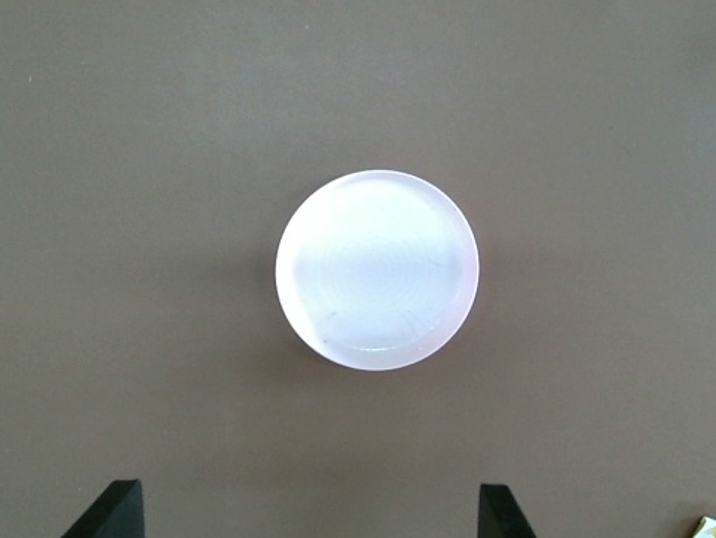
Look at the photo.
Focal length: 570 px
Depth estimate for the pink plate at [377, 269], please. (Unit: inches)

21.1

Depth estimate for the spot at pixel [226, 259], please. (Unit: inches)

20.7

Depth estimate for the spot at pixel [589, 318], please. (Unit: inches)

22.0

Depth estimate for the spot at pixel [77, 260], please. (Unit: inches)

20.4

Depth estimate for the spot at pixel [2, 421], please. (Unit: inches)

21.3

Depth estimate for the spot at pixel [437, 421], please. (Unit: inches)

22.4

